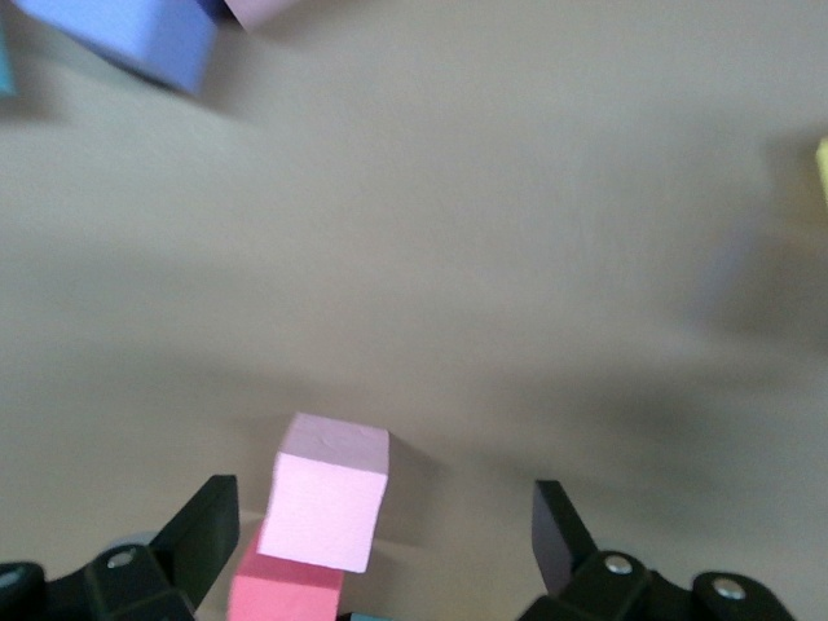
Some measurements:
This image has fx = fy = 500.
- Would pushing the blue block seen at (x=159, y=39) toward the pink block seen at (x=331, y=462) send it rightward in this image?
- yes
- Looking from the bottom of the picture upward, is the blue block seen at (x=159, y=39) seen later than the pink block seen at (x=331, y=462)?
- yes
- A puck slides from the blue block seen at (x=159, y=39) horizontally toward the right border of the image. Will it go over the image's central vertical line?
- yes
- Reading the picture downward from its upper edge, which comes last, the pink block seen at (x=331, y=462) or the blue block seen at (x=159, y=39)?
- the pink block
